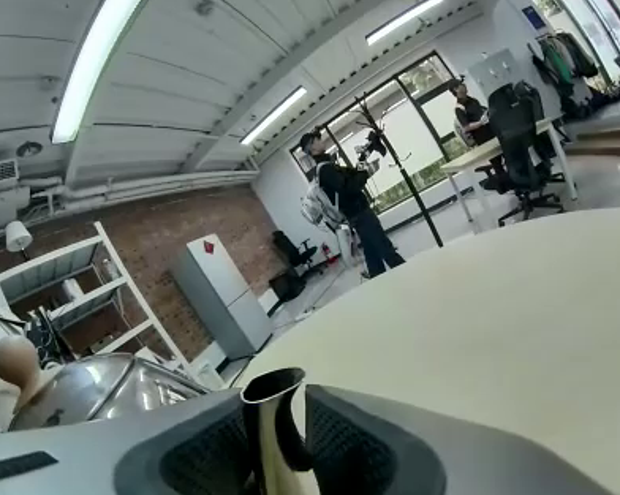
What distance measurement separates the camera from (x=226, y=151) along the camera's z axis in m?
4.156

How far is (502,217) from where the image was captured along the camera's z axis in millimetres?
2104

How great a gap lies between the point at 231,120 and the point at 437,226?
3.342 meters

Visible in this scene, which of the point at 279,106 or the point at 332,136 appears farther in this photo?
the point at 332,136

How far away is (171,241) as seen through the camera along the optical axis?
3003 millimetres

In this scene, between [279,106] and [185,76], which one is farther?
[279,106]

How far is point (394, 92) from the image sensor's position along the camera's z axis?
13.946ft

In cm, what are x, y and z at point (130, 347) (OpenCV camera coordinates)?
(-174.8, 95.2, 183.1)

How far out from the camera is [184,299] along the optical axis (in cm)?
273.1

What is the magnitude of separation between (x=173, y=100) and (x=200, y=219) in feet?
6.217

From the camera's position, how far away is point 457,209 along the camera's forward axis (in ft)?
11.725

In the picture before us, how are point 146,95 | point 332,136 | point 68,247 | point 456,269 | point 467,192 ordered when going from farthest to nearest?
point 332,136 → point 467,192 → point 146,95 → point 68,247 → point 456,269

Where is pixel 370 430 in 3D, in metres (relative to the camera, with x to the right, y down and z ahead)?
(0.019, 0.054, 0.058)

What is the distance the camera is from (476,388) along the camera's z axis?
0.671 feet

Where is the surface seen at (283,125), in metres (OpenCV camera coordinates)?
(-0.496, -2.499, 4.644)

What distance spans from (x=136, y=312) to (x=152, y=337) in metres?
0.330

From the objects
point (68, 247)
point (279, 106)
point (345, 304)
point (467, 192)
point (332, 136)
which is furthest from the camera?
point (332, 136)

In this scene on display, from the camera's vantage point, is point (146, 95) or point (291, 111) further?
point (291, 111)

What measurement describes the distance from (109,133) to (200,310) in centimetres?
227.4

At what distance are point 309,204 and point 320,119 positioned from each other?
2209 millimetres

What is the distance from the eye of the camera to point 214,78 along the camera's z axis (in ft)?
7.552

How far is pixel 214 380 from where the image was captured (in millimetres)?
1924

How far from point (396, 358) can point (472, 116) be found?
3.526 m
